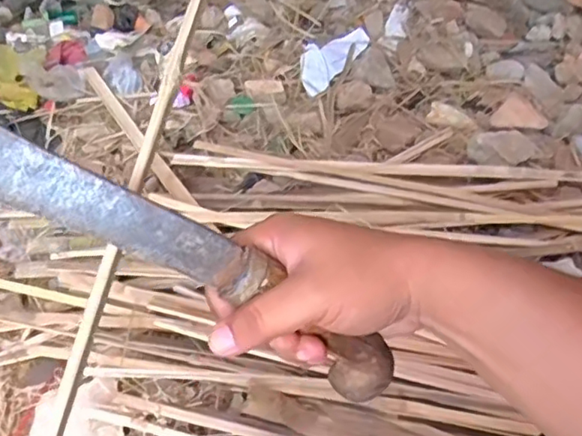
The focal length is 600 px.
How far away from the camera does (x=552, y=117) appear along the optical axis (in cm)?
98.0

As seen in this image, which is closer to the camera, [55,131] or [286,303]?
[286,303]

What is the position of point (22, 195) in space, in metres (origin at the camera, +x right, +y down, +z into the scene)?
(-0.132, -0.011, 0.293)

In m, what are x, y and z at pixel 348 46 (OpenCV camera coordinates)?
(0.112, -0.334, 1.167)

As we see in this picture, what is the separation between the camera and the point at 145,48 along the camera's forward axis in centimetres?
120.1

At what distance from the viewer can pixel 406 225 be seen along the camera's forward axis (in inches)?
33.82

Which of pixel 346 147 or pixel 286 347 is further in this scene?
pixel 346 147

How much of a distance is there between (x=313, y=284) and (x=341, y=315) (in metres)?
0.022

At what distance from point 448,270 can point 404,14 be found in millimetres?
997

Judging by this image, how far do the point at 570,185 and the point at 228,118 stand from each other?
0.577m

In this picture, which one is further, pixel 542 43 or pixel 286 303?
pixel 542 43

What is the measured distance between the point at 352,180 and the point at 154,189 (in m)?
0.328

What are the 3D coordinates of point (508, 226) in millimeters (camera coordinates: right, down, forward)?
(317, 13, 872)

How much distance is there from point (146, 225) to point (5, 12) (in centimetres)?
115.3

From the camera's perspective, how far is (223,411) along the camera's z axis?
30.19 inches

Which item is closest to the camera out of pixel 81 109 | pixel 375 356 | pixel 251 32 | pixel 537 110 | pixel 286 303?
pixel 286 303

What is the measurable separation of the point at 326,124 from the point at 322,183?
0.157 m

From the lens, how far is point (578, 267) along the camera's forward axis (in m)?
0.829

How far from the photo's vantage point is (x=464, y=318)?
1.029ft

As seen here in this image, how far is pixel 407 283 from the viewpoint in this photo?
313 mm

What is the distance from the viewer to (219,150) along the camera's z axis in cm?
99.3

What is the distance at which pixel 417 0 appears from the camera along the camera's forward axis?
1238 mm

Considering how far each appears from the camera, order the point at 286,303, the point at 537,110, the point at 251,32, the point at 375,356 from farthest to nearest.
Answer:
1. the point at 251,32
2. the point at 537,110
3. the point at 375,356
4. the point at 286,303
